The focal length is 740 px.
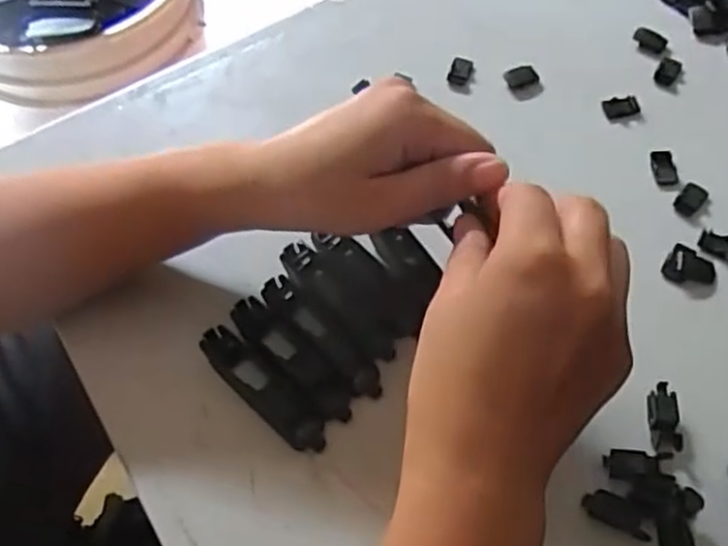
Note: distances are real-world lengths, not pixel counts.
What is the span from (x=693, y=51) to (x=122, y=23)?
1.950ft

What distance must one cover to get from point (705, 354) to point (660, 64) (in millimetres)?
193

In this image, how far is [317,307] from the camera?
370 mm

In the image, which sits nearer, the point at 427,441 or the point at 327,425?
the point at 427,441

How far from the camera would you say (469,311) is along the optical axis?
0.26 metres

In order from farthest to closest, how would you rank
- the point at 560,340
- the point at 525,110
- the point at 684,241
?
the point at 525,110
the point at 684,241
the point at 560,340

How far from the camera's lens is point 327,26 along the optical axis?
467 millimetres

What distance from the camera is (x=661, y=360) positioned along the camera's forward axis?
1.147 ft

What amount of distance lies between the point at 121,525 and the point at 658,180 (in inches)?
21.07

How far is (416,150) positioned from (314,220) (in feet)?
0.17

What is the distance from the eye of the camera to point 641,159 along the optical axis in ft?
1.37

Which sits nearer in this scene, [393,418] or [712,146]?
[393,418]

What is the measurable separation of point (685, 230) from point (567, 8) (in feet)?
0.57

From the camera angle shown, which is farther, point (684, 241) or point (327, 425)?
point (684, 241)

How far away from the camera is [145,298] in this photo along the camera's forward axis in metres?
0.38

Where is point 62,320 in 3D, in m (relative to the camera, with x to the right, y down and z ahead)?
(-0.150, 0.024, 0.371)

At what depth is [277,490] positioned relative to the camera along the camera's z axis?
1.086 feet

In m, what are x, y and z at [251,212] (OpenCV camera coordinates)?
(-0.049, -0.026, 0.325)

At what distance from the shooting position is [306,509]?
0.33 meters

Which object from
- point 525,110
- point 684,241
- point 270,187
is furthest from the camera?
point 525,110

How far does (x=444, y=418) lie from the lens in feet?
0.83

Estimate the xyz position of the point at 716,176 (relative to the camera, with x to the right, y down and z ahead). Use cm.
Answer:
(19.1, -5.2, 40.4)

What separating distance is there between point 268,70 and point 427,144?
180 mm
